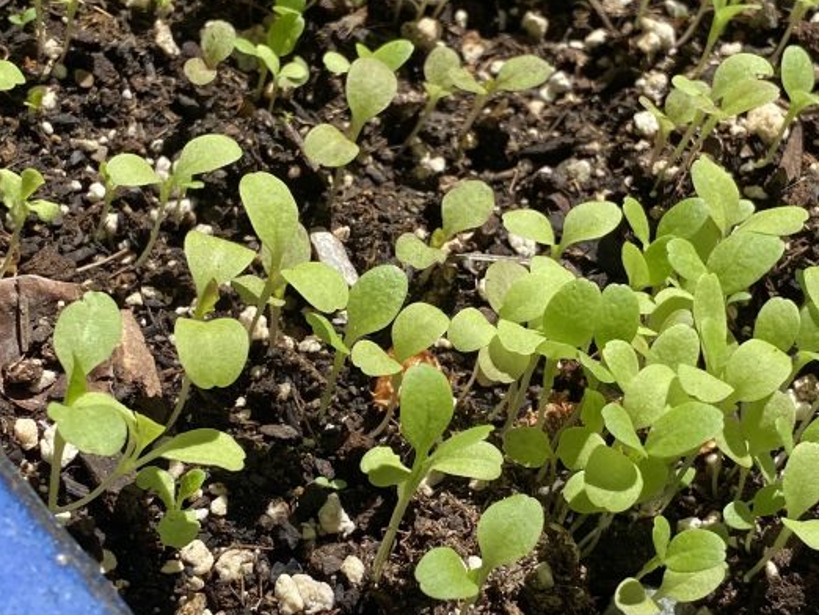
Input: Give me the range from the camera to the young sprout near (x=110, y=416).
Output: Around 38.1 cm.
